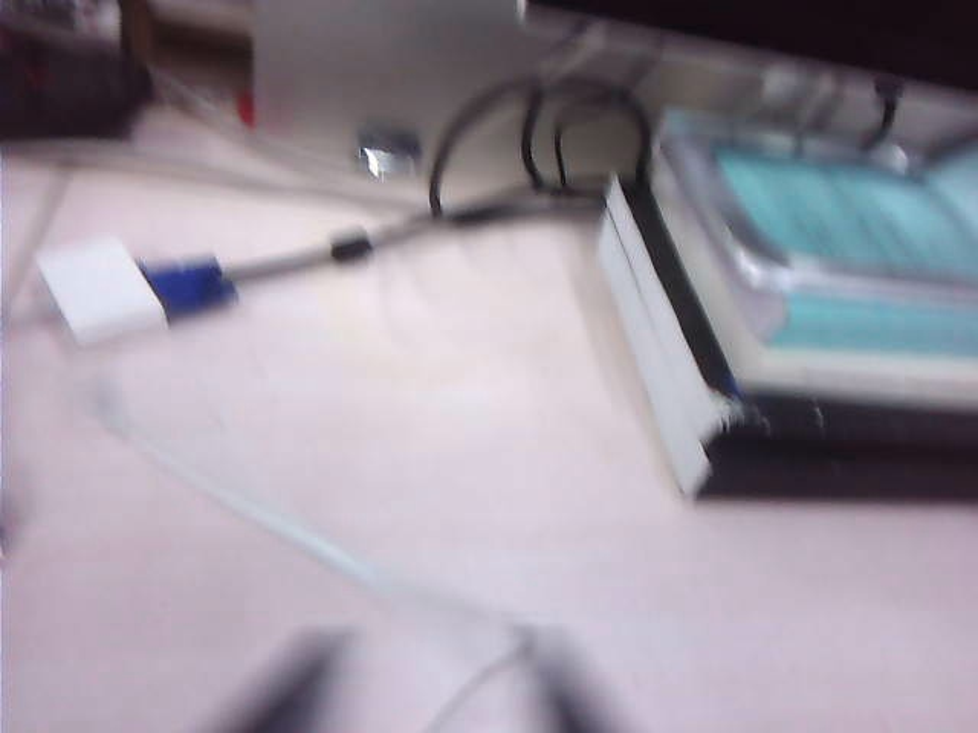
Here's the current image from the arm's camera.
In this image, how far are the gripper's fingertips from the adapter located at (107, 287)?
(A) 54 cm
(B) 93 cm
(C) 31 cm
(D) 18 cm
Answer: C
Which direction and how far sideways to align the fingertips with the books located at (856, 458)?
(A) 19 cm left
(B) 19 cm right
Answer: B
Give me the depth of the books located at (856, 458).
(A) 12 cm
(B) 20 cm
(C) 35 cm
Answer: C
